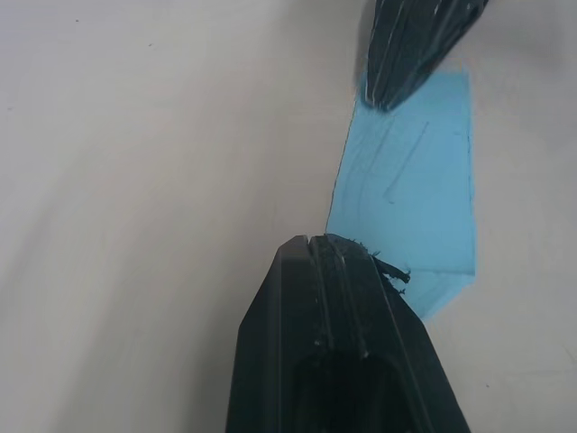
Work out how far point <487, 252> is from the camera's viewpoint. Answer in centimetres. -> 9.5 cm.
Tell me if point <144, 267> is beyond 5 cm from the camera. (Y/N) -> Y.
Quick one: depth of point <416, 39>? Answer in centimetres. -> 9.9 cm.
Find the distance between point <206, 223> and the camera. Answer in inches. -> 4.4 in.
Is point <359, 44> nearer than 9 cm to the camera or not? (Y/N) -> N.
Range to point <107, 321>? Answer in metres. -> 0.105 m.
